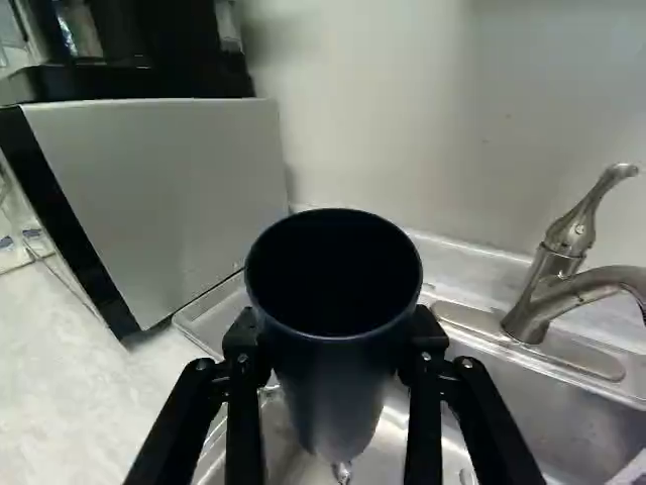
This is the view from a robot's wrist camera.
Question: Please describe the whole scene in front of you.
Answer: I see a dark cup between my black gripper fingers, above a stainless steel sink with a metal faucet on the right. To the left, a boxy silver and black object stands on a pale countertop. A plain light-coloured wall fills the background.

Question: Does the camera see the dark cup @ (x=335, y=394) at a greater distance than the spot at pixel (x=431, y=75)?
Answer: No

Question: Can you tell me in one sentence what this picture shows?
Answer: My gripper is holding a dark, tall cup over a metal sink, with a faucet to the right and a boxy silver and black object to the left.

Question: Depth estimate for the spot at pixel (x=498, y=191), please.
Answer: 15.6 inches

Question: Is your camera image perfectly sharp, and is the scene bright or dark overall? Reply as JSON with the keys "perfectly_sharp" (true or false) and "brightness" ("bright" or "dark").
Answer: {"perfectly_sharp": false, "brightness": "bright"}

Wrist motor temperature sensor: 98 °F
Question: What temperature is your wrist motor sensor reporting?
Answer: 98 °F

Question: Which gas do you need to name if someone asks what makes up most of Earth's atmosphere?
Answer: Nitrogen makes up most of Earth's atmosphere.

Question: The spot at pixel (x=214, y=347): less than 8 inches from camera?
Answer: No

